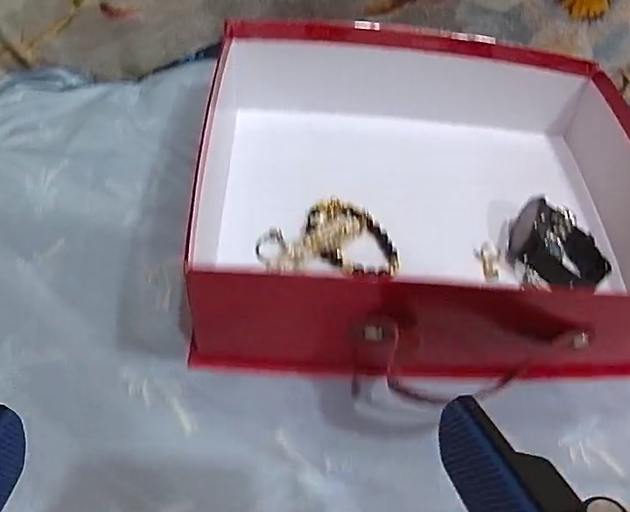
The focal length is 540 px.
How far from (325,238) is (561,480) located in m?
0.29

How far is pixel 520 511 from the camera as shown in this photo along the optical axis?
0.08 meters

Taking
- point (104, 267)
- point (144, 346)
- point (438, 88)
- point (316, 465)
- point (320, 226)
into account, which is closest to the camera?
point (316, 465)

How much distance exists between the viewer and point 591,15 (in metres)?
0.45

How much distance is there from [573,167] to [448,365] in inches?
10.29

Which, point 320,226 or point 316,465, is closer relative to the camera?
point 316,465

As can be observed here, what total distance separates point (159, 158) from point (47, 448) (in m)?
0.25

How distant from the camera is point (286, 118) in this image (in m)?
0.45

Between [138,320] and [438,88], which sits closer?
[138,320]

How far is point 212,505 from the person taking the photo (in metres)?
0.24

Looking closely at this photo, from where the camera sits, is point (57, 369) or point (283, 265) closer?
point (57, 369)

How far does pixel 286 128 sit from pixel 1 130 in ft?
0.89

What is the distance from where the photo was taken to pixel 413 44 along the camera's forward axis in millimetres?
408

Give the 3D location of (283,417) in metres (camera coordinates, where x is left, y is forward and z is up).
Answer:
(0.016, 0.287, -0.089)

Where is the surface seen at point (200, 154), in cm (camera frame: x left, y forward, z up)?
(6.3, 29.1, 5.7)

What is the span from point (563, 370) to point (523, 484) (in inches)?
10.89

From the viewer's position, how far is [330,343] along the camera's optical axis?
0.29m

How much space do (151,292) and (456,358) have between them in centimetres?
19.6

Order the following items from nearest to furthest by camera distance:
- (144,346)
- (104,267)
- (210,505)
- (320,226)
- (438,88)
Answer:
(210,505) < (144,346) < (104,267) < (320,226) < (438,88)

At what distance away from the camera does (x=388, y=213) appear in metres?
0.40

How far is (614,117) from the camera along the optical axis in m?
0.40

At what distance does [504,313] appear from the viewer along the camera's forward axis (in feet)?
0.88

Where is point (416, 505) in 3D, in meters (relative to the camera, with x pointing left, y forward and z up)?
(-0.057, 0.258, -0.129)
